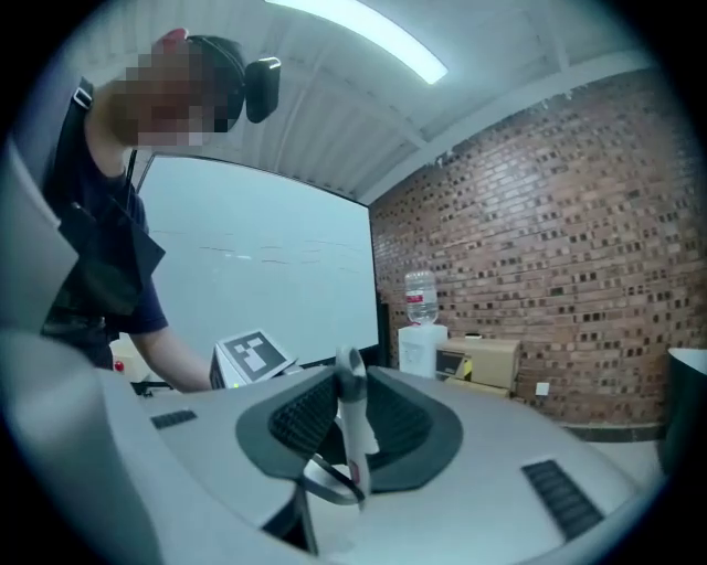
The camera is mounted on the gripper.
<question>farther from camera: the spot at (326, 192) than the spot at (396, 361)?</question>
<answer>No.</answer>
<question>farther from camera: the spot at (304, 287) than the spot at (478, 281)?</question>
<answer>No.</answer>
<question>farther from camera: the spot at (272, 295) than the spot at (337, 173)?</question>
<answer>No.</answer>
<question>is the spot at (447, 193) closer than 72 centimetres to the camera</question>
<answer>No.</answer>
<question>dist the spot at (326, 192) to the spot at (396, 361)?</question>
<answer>181.6 centimetres.</answer>
